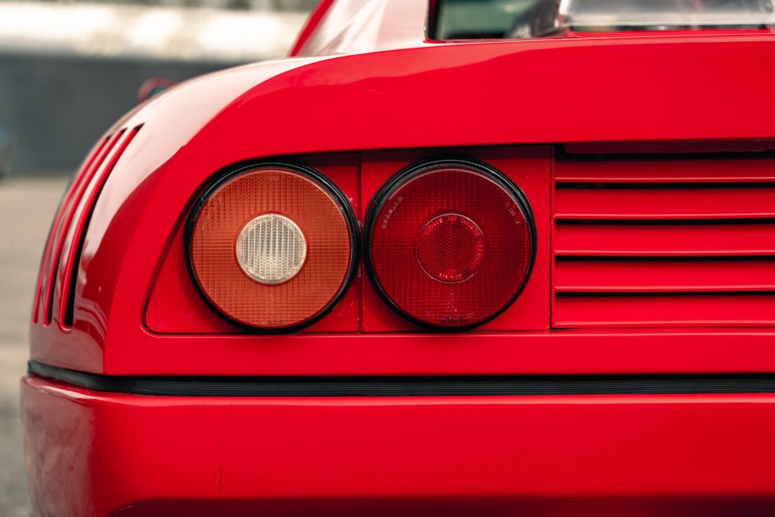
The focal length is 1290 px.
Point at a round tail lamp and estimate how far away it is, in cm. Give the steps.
Pixel: (450, 242)
Endpoints: (366, 254), (534, 233)
Apparent span = √((534 − 366)² + (254 − 233)²) = 169 px
Real span ≈ 15.4 cm
Depth = focal length × real span / apparent span = 1290 × 15.4 / 169 = 117.6 cm
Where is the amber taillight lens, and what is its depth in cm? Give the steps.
Pixel: (273, 246)
Endpoints: (190, 248), (355, 243)
Apparent span = √((355 − 190)² + (248 − 243)²) = 165 px
Real span ≈ 14.9 cm
Depth = focal length × real span / apparent span = 1290 × 14.9 / 165 = 116.5 cm
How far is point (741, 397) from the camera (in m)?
1.17
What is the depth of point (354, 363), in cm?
117.7
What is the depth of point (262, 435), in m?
1.15
